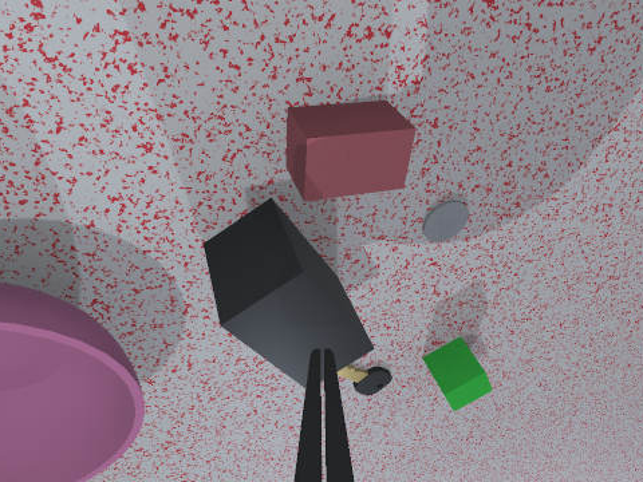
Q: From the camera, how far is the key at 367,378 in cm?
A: 26.3 centimeters
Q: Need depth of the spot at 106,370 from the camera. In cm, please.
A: 17.6 centimeters
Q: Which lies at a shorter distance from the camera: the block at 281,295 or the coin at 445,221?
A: the block
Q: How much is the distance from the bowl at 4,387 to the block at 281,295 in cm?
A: 12.4 centimeters
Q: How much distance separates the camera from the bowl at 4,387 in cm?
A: 18.1 centimeters
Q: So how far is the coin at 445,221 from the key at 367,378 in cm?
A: 10.8 centimeters
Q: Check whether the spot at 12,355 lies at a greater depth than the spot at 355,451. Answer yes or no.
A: no
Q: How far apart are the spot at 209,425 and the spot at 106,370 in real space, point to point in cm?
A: 9.1 centimeters
